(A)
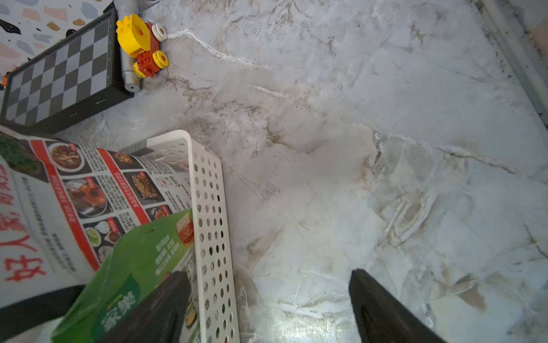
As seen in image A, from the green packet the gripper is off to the right.
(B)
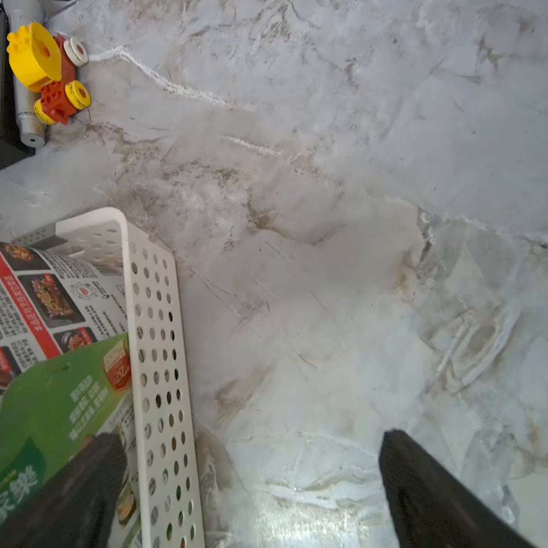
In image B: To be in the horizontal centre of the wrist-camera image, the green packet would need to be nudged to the right.
